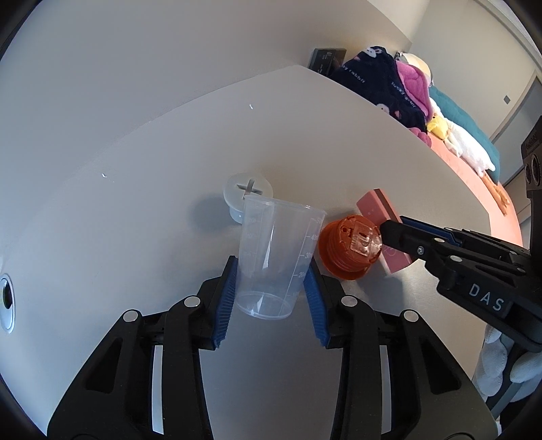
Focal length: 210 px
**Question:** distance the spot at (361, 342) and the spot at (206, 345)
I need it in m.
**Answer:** Approximately 0.054 m.

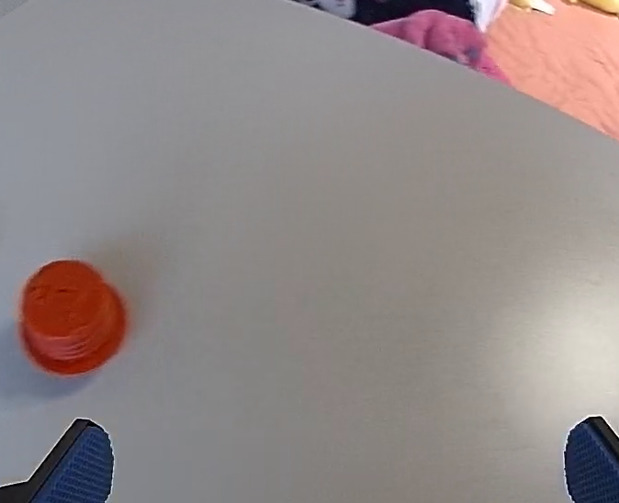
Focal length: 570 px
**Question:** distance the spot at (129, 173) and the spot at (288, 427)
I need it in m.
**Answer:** Approximately 0.152 m.

